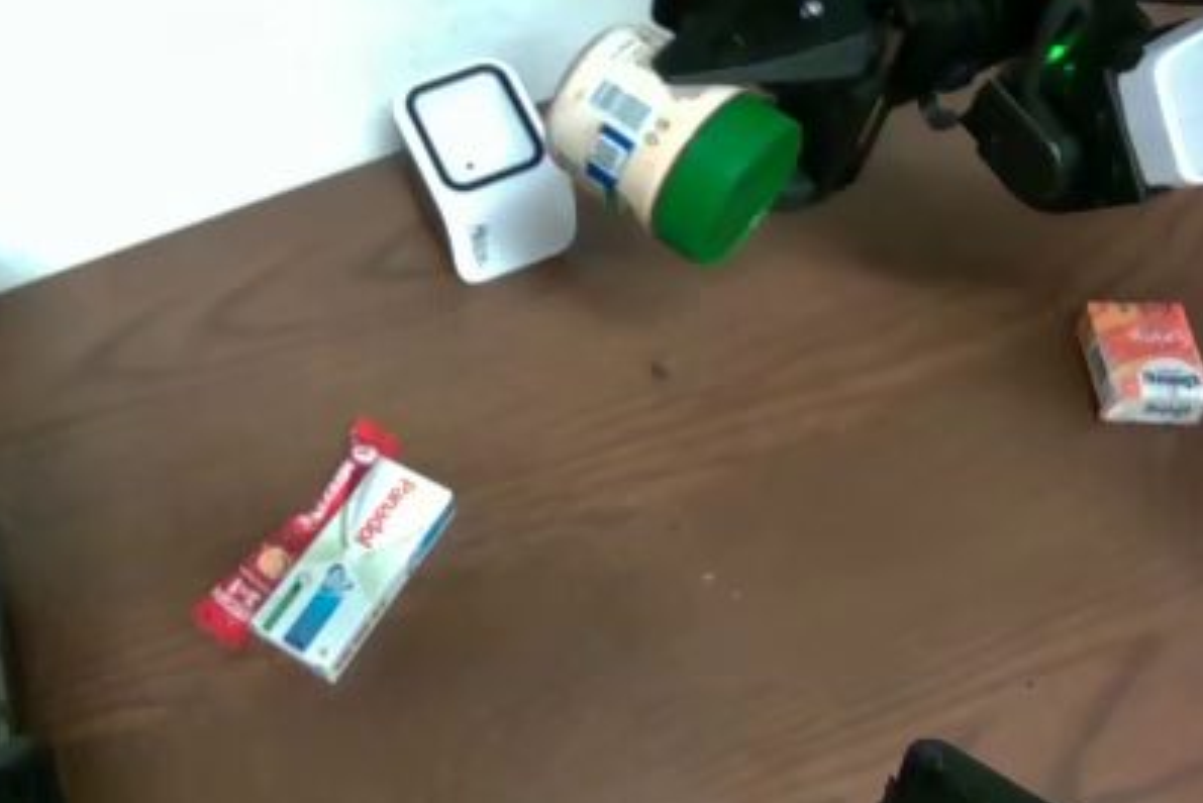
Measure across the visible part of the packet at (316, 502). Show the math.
Physical size: about 15.8 cm
Endpoints: (211, 635), (379, 424)
Apparent size = sqrt((379 - 211)^2 + (635 - 424)^2) = 270 px
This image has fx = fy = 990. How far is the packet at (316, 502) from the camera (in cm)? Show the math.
Distance = focal length * physical size / apparent size = 990 * 15.8 / 270 = 57.9 cm
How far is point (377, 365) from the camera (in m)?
0.637
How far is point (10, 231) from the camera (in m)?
0.674
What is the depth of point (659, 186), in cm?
37.7
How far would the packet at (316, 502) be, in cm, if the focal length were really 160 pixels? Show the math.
Distance = focal length * physical size / apparent size = 160 * 15.8 / 270 = 9.4 cm
